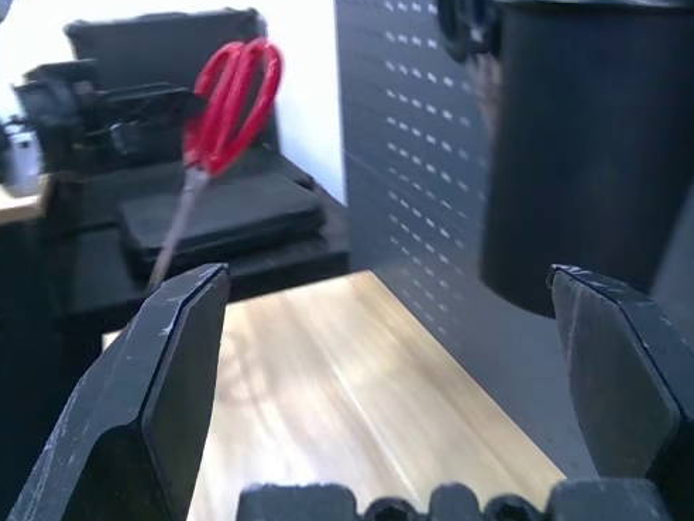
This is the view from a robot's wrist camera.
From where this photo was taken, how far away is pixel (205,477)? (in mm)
It's roughly 384 mm from the lens.
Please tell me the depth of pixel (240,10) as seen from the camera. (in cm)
Approximately 136.8 cm.
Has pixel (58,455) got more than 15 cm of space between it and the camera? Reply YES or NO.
NO
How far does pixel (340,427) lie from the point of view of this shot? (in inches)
I'd estimate 16.5 in.
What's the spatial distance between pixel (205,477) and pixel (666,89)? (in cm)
Estimated: 35.5 cm.
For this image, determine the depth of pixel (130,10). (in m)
Roughly 1.305 m from the viewpoint.
